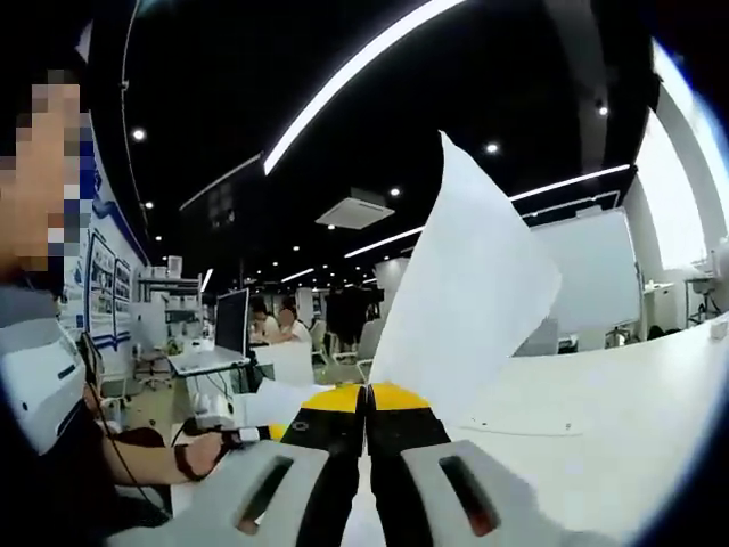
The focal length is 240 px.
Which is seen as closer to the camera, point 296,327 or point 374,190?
point 296,327

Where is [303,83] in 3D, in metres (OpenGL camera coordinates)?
(-0.557, 1.759, -1.604)

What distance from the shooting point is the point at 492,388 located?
0.61 meters

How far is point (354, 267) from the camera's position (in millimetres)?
5482

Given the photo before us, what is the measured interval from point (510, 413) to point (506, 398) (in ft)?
0.32

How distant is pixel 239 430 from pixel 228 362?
0.44 meters

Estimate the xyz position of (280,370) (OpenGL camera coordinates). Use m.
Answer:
(-0.777, -0.865, -2.007)

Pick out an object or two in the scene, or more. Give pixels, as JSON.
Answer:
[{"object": "white table", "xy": [621, 416]}]

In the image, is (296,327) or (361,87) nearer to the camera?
(361,87)

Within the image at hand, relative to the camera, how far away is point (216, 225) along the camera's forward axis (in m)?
0.81

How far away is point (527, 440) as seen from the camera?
11.59 inches

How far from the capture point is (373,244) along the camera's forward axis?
17.100ft

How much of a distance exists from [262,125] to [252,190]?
1956 mm

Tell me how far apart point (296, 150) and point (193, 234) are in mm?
2116

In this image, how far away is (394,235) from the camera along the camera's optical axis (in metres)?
5.05

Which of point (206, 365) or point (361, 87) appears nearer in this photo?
point (206, 365)

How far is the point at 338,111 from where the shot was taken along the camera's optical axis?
200.3 cm

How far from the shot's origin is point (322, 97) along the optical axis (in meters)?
1.40
